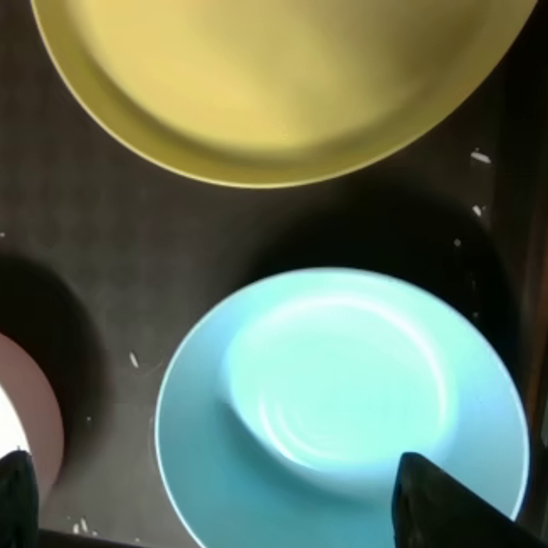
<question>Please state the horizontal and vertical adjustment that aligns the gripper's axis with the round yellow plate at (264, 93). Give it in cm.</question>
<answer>2.1 cm to the right, 5.7 cm up</answer>
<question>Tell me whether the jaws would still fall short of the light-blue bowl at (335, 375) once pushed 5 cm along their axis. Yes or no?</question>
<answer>yes</answer>
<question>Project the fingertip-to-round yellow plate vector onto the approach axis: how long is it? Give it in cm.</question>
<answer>approx. 15.2 cm</answer>
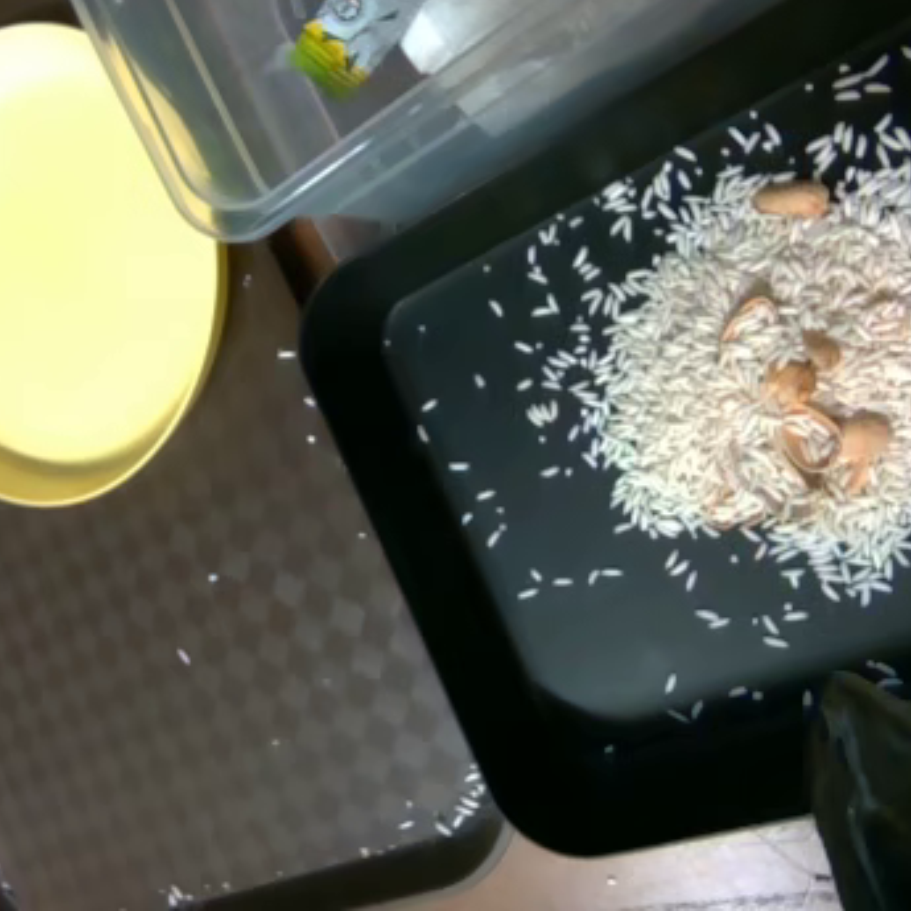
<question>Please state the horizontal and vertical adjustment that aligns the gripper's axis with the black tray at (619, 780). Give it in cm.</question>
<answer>7.7 cm to the right, 14.0 cm down</answer>
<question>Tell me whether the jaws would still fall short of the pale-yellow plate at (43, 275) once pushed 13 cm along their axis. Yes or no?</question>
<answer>yes</answer>
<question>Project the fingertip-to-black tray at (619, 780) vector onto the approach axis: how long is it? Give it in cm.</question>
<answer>approx. 12.8 cm</answer>
